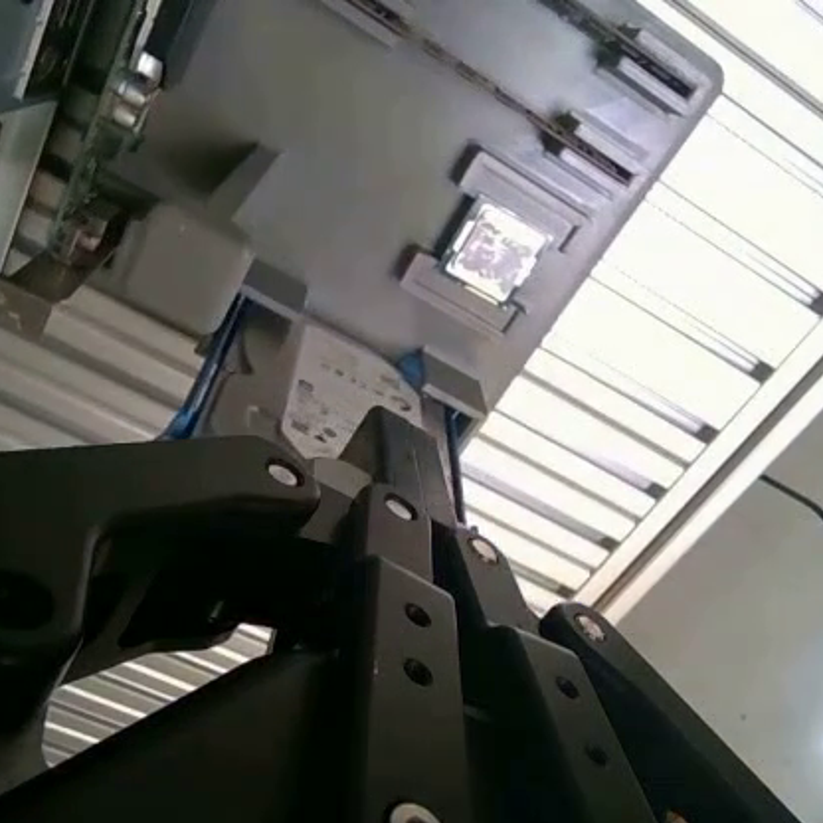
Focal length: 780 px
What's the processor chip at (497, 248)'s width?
0.035 meters
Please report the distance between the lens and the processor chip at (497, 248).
0.329 meters
